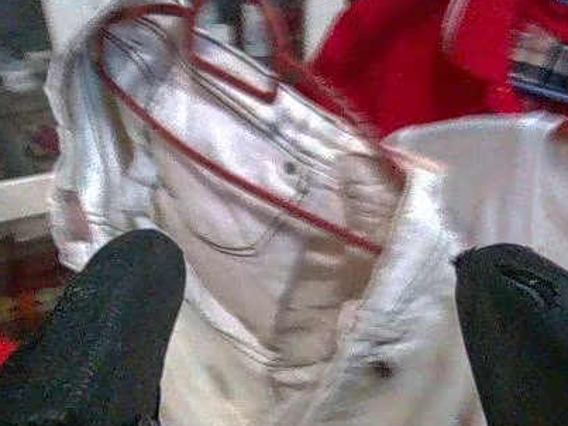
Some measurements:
[request] In three-dimensional space, how far apart are the spot at pixel (508, 88) and the spot at pixel (24, 264)? Reply in plain English.
[reply] They're about 34.8 inches apart.
[request] Say the depth of the spot at pixel (24, 264). Reply in plain English.
[reply] Approximately 39.8 inches.
[request] Range to the spot at pixel (508, 88)? Reply in plain English.
[reply] Roughly 16.3 inches.
[request] Which is at a greater distance from the camera, the spot at pixel (44, 339) or the spot at pixel (251, 35)? Reply in plain English.
[reply] The spot at pixel (251, 35) is farther.
[request] Tell me: the spot at pixel (464, 172) or the spot at pixel (148, 261), which is nearer the camera? Reply in plain English.
[reply] The spot at pixel (148, 261) is closer.
[request] Quick one: depth of the spot at pixel (331, 179)? Reply in plain English.
[reply] Its depth is about 13.8 inches.
[request] If you measured straight from the spot at pixel (148, 261) to the spot at pixel (44, 339) with a ruler, what would you get? Reply in plain English.
[reply] About 0.9 inches, straight-line.
